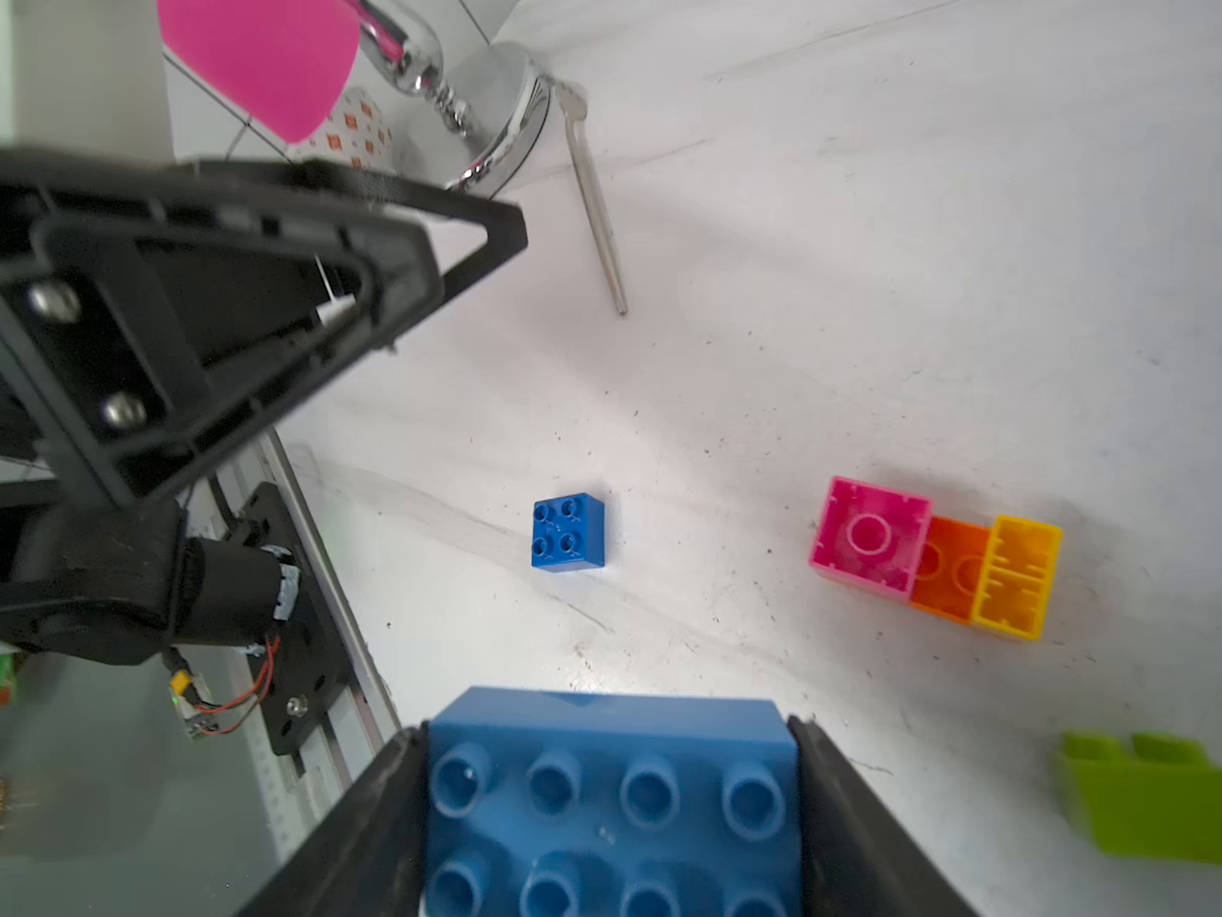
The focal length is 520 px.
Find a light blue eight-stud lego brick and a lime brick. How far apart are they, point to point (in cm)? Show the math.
Light blue eight-stud lego brick: at (612, 808), depth ≈ 7.7 cm
Lime brick: at (1161, 808), depth ≈ 12.5 cm
Gap across the image ≈ 13.7 cm
Depth gap = 12.5 - 7.7 = 4.8 cm
Straight-line distance = √(gap across the image² + depth gap²) = √(13.7² + 4.8²) = 14.5 cm
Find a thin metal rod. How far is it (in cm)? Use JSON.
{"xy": [597, 207], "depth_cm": 33.1}
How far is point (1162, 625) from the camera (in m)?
0.16
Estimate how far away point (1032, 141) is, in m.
0.22
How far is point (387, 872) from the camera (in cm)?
7.4
